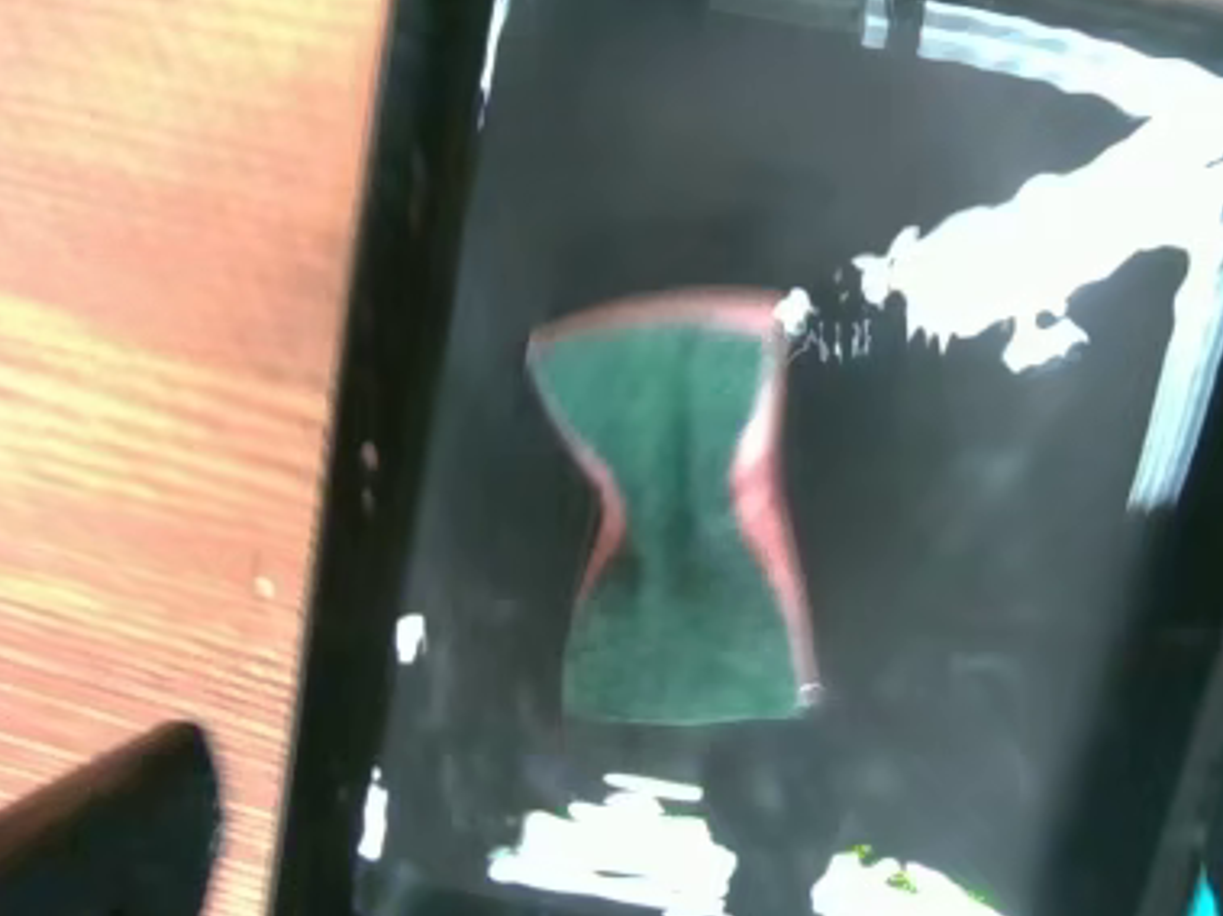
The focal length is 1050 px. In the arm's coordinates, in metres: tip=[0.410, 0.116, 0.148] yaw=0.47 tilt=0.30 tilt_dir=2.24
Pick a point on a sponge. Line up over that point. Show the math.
Sponge: pixel (656, 369)
Spot straight below the gripper: (746, 480)
Gap right in the image ≈ -0.018 m
Gap up in the image ≈ 0.022 m
Image right, in the arm's axes = (cos(yaw), sin(yaw)) = (cos(0.47), sin(0.47)) = (0.892, 0.453)
Image up, in the arm's axes = (-sin(yaw), cos(yaw)) = (-0.453, 0.892)
Move = gap right · image right + gap up · image up = -0.018 · (0.892, 0.453) + 0.022 · (-0.453, 0.892) = (-0.026, 0.011) m
Goal = tip + move = (0.410, 0.116) + (-0.026, 0.011) = (0.384, 0.127) m
Distance to move = √((-0.026)² + 0.011²) = 0.028 m
Already lined up (within 0.02 m)? 0.028 ≥ 0.02, so no
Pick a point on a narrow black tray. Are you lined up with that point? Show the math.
Narrow black tray: pixel (705, 95)
Spot straight below the gripper: (746, 480)
Gap right in the image ≈ -0.011 m
Gap up in the image ≈ 0.080 m
Image right, in the arm's axes = (cos(yaw), sin(yaw)) = (cos(0.47), sin(0.47)) = (0.892, 0.453)
Image up, in the arm's axes = (-sin(yaw), cos(yaw)) = (-0.453, 0.892)
Move = gap right · image right + gap up · image up = -0.011 · (0.892, 0.453) + 0.080 · (-0.453, 0.892) = (-0.046, 0.066) m
Goal = tip + move = (0.410, 0.116) + (-0.046, 0.066) = (0.364, 0.182) m
Distance to move = √((-0.046)² + 0.066²) = 0.080 m
Lined up (within 0.02 m)? 0.080 ≥ 0.02, so no
